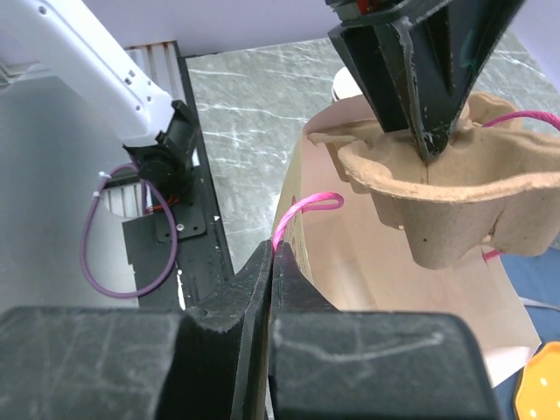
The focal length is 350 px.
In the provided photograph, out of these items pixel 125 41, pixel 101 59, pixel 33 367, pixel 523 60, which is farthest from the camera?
pixel 523 60

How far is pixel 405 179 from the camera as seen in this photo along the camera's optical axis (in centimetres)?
19.4

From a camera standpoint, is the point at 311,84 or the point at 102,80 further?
the point at 311,84

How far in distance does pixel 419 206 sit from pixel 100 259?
1.549ft

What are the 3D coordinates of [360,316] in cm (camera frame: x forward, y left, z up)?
(3.4, -0.7, -1.1)

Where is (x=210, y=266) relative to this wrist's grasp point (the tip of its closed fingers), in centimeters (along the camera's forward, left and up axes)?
(33.5, 10.2, -6.3)

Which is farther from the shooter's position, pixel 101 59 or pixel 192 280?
pixel 192 280

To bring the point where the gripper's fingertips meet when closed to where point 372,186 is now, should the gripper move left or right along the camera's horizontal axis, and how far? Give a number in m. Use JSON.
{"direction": "right", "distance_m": 0.039}

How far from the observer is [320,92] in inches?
25.01

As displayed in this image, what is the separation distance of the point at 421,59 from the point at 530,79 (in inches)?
28.35

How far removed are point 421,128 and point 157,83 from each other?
0.56 m

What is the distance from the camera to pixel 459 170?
0.645 ft

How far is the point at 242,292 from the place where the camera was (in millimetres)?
89

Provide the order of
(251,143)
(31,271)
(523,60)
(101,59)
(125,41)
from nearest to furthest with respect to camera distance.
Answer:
(101,59)
(31,271)
(251,143)
(125,41)
(523,60)

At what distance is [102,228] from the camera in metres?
0.49

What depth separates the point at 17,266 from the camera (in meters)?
0.46

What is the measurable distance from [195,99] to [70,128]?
0.21 m

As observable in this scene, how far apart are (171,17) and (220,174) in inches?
12.15

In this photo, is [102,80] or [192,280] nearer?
[102,80]

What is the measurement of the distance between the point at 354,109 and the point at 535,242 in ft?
0.56

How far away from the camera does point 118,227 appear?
496 mm

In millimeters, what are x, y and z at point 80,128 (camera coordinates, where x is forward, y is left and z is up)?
(559, 339, 132)

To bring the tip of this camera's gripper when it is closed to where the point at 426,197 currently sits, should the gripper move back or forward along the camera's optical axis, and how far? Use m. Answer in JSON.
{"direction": "back", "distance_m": 0.031}

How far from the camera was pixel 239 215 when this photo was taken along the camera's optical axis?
0.52 metres

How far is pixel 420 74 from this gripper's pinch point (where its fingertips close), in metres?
0.11

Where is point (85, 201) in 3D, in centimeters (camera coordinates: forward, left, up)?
(50.8, 30.0, 1.0)

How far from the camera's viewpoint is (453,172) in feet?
0.65
